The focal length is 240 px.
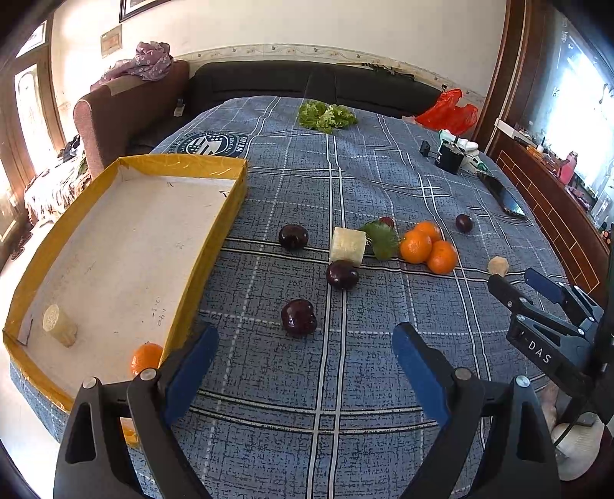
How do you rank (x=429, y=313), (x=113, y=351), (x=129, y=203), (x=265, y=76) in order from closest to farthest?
1. (x=113, y=351)
2. (x=429, y=313)
3. (x=129, y=203)
4. (x=265, y=76)

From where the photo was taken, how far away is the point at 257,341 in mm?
174

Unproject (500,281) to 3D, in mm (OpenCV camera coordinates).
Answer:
(168, 21, 152)

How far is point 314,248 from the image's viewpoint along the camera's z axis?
0.803ft

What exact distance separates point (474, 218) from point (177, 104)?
1.784 meters

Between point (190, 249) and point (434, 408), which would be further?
point (190, 249)

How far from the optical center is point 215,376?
15.2cm

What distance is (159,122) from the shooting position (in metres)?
1.085

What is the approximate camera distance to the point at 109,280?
180 mm

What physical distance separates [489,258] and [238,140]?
459 millimetres

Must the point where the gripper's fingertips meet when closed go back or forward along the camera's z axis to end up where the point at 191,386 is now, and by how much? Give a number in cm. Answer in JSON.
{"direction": "back", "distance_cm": 5.6}

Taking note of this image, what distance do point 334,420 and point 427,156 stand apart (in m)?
0.533

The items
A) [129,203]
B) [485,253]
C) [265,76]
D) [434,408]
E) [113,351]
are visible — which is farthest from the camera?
[265,76]

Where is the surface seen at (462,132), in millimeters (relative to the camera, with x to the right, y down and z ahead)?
(842, -677, 929)

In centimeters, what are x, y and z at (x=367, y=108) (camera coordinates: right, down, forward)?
(39.2, -94.5, 124.3)

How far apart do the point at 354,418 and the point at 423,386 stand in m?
0.097

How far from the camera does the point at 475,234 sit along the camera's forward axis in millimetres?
291

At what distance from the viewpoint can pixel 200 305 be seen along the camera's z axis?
0.189 metres

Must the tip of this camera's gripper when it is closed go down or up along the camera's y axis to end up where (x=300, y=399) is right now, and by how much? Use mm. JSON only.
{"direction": "down", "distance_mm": 67}

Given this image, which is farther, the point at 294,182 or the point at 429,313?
the point at 294,182

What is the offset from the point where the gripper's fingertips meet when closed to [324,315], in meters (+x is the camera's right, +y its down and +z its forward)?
(0.016, 0.014, 0.067)

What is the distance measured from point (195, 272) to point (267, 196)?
0.162m

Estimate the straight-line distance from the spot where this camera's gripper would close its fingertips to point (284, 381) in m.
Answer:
0.063

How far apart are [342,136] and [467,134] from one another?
1.550 m

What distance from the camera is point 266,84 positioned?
120.1cm

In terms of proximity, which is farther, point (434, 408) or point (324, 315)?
point (324, 315)

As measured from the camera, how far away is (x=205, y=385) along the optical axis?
0.477 ft
